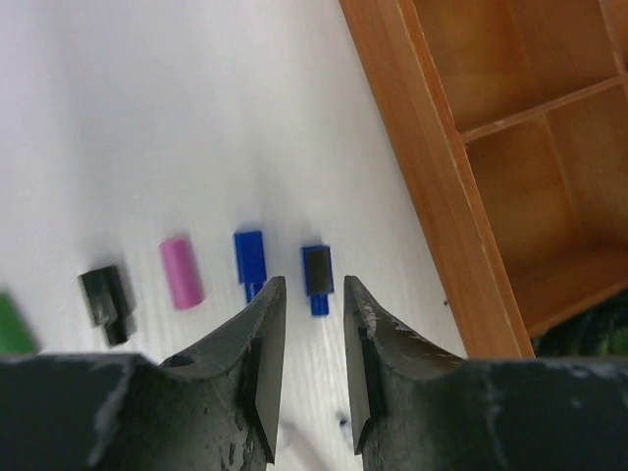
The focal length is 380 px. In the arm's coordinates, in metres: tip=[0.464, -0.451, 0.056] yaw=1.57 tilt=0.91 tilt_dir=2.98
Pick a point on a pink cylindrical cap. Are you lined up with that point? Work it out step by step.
Pink cylindrical cap: pixel (180, 264)
Spot straight below the gripper: (303, 278)
Error right in the picture ≈ -0.054 m
Error up in the picture ≈ 0.007 m
Picture right, in the arm's axes = (cos(yaw), sin(yaw)) = (cos(1.57), sin(1.57)) = (0.001, 1.000)
Picture up, in the arm's axes = (-sin(yaw), cos(yaw)) = (-1.000, 0.001)
Move = error right · picture right + error up · picture up = -0.054 · (0.001, 1.000) + 0.007 · (-1.000, 0.001) = (-0.007, -0.054) m
Goal = tip + move = (0.464, -0.451) + (-0.007, -0.054) = (0.457, -0.505) m
Length of the move = √((-0.007)² + (-0.054)²) = 0.054 m
Lined up (within 0.02 m)? 0.054 ≥ 0.02, so no
